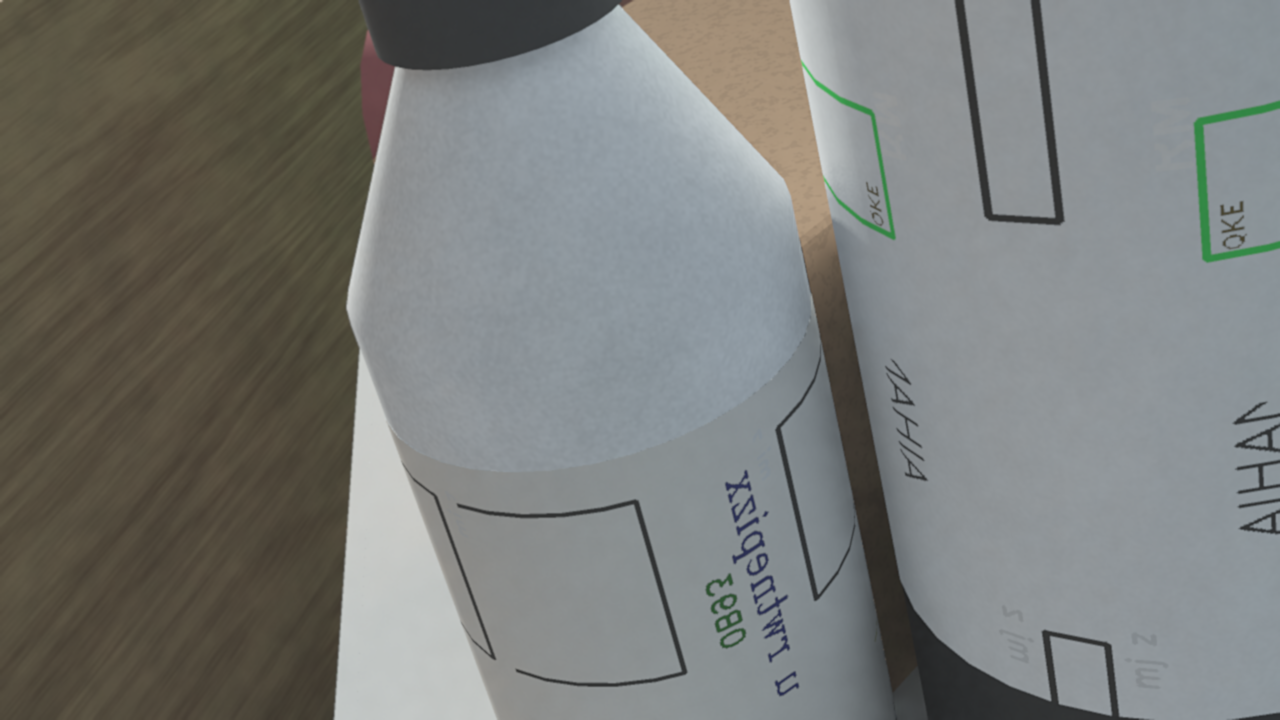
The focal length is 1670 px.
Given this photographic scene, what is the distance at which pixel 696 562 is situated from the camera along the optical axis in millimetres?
199

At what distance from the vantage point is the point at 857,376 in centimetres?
24.1

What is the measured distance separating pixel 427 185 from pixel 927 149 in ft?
0.182

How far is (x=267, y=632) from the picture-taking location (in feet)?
3.210

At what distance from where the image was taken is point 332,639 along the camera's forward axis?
1043 mm

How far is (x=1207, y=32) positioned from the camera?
15.1cm

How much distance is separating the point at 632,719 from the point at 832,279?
0.066m

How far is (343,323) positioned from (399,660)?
0.779 metres

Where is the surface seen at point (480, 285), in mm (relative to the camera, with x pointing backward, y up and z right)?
(-184, 8, -18)

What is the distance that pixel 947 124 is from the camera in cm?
16.6

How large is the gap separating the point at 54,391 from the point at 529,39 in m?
0.698

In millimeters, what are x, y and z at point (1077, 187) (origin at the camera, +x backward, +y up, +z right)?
(-162, 17, 43)

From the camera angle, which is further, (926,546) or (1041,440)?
(926,546)

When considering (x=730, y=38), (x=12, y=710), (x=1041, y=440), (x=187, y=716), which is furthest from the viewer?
(x=187, y=716)

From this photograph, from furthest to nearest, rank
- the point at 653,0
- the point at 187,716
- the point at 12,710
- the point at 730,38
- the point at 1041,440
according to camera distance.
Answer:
the point at 187,716
the point at 12,710
the point at 653,0
the point at 730,38
the point at 1041,440

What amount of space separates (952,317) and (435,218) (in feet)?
0.190

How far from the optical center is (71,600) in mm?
825

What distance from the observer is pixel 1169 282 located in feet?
0.542

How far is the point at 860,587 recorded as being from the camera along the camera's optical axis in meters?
0.224

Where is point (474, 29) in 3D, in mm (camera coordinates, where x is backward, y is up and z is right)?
(-177, 35, -18)

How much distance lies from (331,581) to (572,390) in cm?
88.9

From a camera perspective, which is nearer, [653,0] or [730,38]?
[730,38]

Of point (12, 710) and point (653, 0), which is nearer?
point (653, 0)
